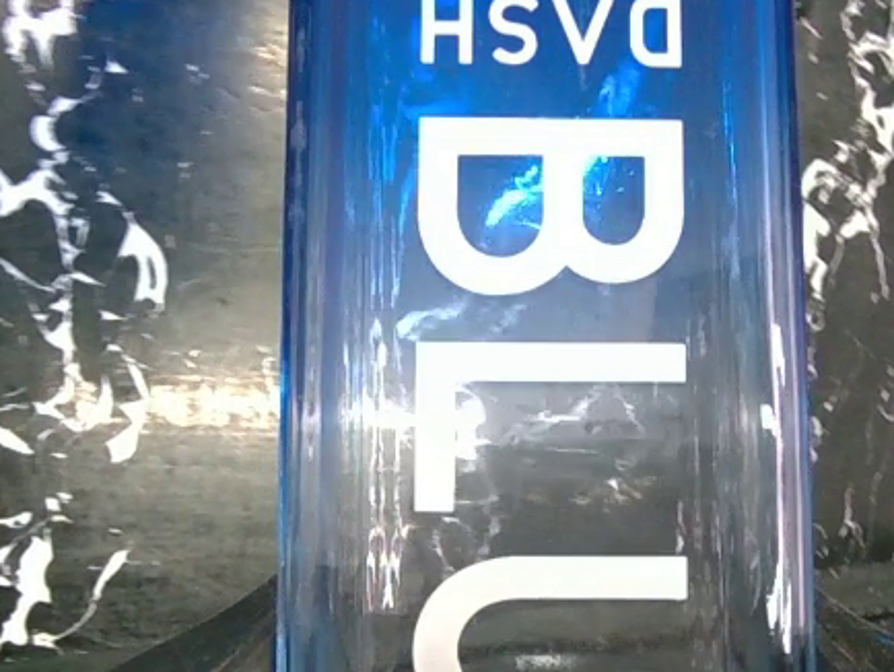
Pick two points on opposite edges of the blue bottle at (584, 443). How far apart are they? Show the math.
Real size ≈ 5.6 cm
Opposite edges: (287, 443), (804, 443)
Apparent size = 804 − 287 = 517 px
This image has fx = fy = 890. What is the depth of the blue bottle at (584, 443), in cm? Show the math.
Depth = focal length × real size / apparent size = 890 × 5.6 / 517 = 9.6 cm
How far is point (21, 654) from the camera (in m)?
0.299
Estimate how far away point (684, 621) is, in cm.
9.5
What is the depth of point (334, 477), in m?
0.093
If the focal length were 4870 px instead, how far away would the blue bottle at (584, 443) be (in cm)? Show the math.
Depth = focal length × real size / apparent size = 4870 × 5.6 / 517 = 52.8 cm
